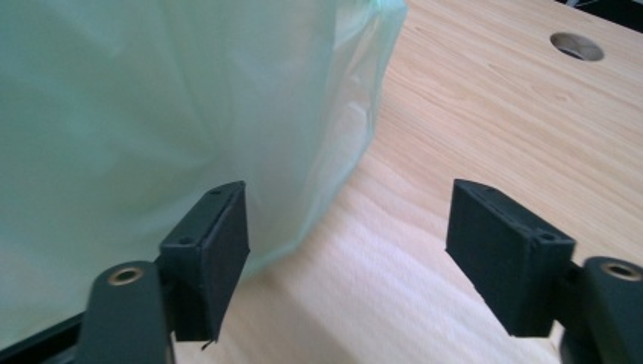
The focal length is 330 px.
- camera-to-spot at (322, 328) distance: 14.6 cm.
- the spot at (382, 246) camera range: 17.2 cm.
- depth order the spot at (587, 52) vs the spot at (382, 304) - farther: The spot at (587, 52).
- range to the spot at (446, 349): 14.5 cm.
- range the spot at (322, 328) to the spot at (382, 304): 3.1 cm.
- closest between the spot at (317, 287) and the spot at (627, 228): The spot at (317, 287).
